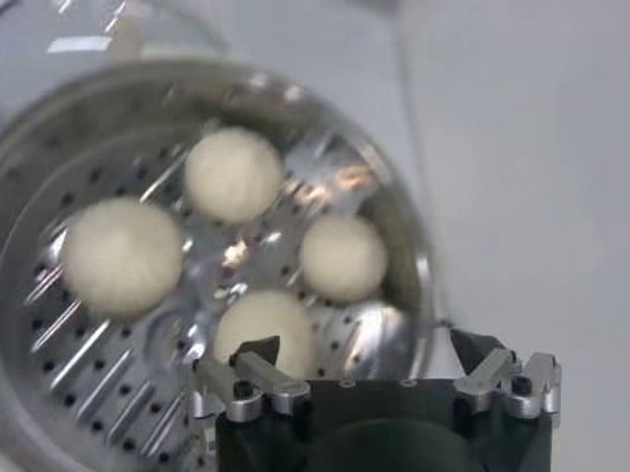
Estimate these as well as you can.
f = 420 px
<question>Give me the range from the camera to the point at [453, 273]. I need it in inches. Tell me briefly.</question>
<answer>Close to 23.0 inches.</answer>
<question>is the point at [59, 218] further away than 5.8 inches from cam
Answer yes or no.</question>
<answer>Yes</answer>
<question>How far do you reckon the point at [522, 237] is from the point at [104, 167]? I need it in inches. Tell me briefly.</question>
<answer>Around 17.3 inches, point to point.</answer>
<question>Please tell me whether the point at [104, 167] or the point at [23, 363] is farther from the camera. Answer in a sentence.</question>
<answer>The point at [104, 167] lies farther out.</answer>
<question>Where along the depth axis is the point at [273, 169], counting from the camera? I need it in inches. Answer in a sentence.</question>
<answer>I'd say 13.6 inches.</answer>
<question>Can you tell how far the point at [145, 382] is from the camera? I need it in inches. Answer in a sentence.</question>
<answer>The camera is 11.5 inches from the point at [145, 382].</answer>
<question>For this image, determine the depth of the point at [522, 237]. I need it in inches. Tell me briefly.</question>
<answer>About 19.2 inches from the camera.</answer>
